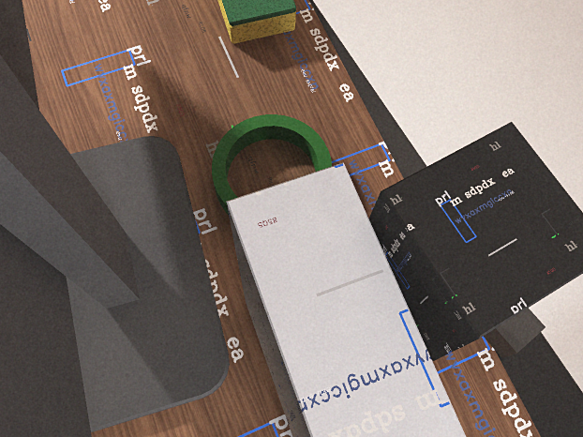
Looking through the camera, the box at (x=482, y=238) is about twenty-four centimetres away.
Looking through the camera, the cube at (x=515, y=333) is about forty-four centimetres away.
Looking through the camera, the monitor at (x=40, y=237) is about thirty centimetres away.
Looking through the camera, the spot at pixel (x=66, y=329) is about thirty-five centimetres away.
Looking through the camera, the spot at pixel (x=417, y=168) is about fifty-two centimetres away.
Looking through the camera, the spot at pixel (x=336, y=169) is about twenty-eight centimetres away.
